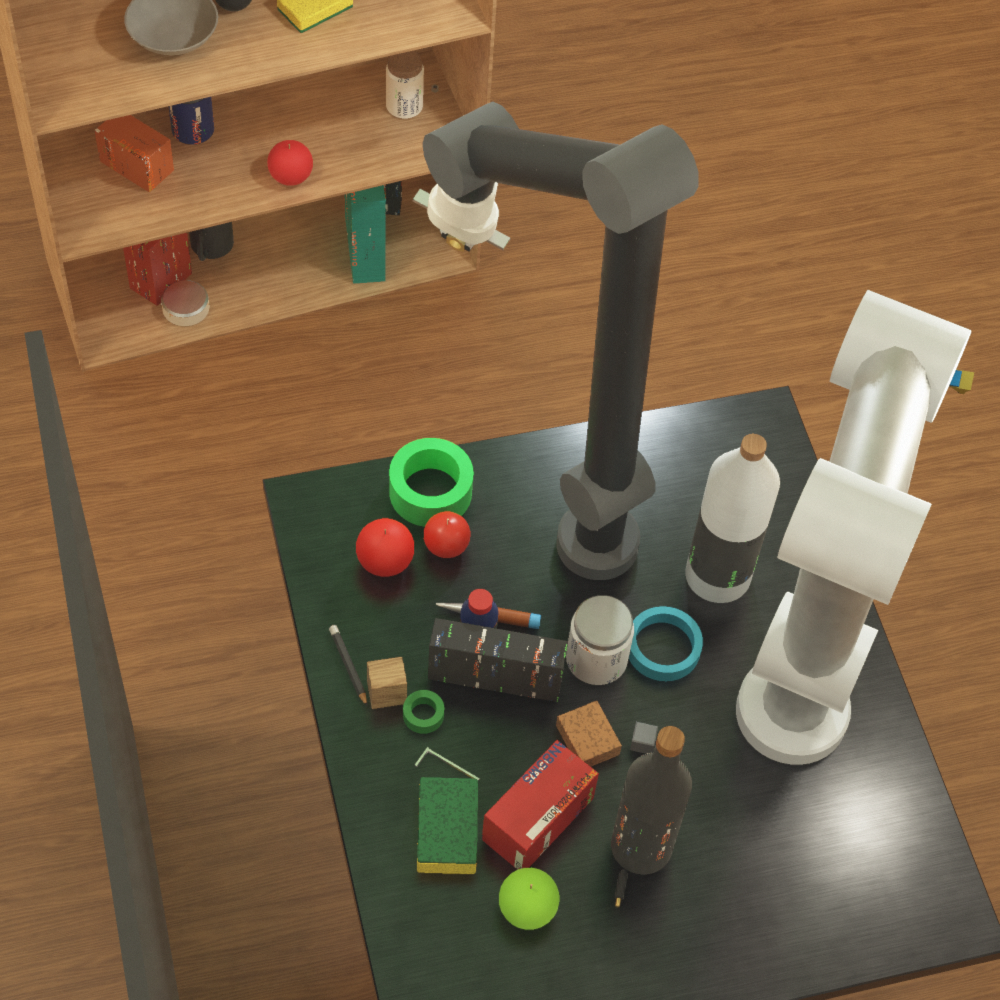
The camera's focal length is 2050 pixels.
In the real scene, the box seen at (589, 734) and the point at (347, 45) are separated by 1.30 m, point to point.
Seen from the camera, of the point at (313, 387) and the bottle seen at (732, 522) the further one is the point at (313, 387).
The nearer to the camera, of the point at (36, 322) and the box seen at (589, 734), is the box seen at (589, 734).
